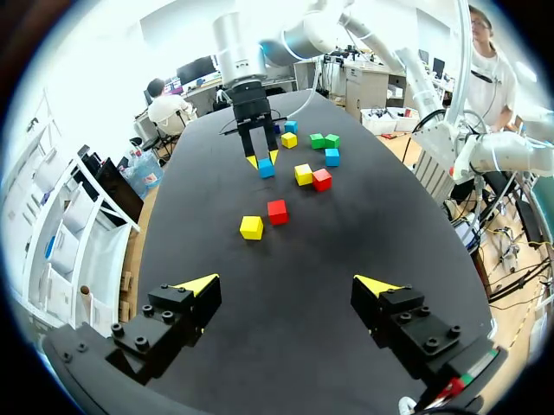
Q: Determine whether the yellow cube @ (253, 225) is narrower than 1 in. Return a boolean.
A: false
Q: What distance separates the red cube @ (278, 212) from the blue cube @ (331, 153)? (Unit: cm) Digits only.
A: 19.5
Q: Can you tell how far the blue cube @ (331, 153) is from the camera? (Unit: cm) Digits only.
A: 39.2
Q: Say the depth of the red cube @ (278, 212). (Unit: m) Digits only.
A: 0.312
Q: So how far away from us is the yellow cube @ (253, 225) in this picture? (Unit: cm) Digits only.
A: 30.2
